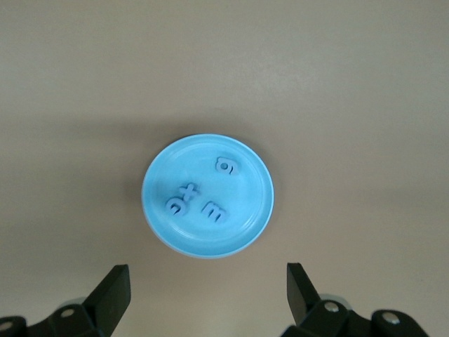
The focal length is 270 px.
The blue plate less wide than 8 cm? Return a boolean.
False

